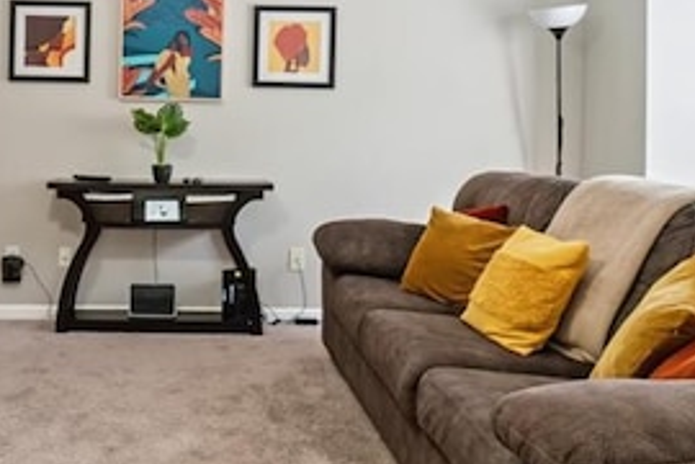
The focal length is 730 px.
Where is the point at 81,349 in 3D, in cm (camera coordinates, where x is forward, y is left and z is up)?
(343, 129, -57)

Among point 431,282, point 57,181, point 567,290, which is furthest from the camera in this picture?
point 57,181

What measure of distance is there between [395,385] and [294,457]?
0.49 m

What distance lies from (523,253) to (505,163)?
186 cm

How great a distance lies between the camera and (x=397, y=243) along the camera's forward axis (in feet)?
10.7

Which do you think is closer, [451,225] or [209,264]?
[451,225]

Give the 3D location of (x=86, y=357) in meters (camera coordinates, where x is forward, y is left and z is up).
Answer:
(3.33, 1.22, -0.59)

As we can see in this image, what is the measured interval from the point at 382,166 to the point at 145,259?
4.64ft

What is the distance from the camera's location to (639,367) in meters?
1.92

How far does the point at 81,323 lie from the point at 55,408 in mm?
1047

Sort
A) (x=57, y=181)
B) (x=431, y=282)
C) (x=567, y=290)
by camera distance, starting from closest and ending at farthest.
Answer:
(x=567, y=290) < (x=431, y=282) < (x=57, y=181)

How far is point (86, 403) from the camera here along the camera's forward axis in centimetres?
281

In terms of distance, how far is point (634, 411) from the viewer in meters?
1.43

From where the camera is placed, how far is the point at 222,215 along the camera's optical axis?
3781 millimetres

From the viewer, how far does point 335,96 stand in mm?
4104

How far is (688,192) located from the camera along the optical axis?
2457 mm

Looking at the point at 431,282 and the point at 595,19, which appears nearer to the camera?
the point at 431,282

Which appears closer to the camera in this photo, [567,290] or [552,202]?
[567,290]

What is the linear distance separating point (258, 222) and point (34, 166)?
4.25 ft

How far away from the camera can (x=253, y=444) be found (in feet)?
8.55

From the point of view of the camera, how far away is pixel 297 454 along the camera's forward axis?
2.56m

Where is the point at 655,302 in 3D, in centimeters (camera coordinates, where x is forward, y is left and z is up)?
(203, -71, -15)

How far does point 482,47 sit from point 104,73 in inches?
82.9
